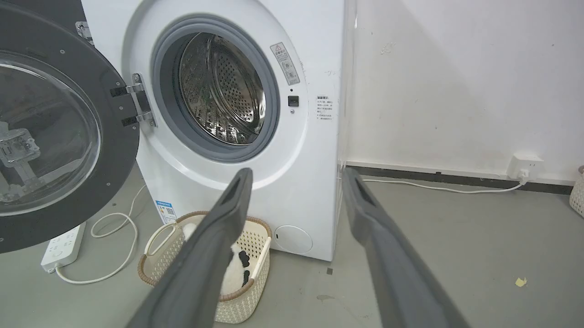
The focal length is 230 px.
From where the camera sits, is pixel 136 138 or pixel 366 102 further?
pixel 366 102

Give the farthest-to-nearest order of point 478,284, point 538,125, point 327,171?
point 538,125
point 478,284
point 327,171

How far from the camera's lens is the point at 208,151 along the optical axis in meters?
0.61

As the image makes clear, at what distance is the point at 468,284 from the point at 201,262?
0.78 m

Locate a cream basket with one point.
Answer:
(260,242)

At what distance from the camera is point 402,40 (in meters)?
0.79

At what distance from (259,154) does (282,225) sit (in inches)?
8.43

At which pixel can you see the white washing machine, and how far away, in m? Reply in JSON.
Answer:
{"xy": [301, 191], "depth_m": 0.547}

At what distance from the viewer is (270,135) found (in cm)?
52.3

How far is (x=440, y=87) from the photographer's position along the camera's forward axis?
817 millimetres

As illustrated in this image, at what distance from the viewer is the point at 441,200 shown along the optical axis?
882 millimetres

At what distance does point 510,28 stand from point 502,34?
2.7 centimetres

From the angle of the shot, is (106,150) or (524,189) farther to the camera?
(524,189)

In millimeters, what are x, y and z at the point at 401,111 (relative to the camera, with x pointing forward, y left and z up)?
(894, -448, 200)

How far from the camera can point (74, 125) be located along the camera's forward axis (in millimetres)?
459

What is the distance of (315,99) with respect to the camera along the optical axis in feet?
1.42

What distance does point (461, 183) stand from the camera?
948mm

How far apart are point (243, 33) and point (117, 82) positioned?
0.33 metres

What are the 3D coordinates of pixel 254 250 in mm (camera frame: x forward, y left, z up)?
(670, 107, -270)
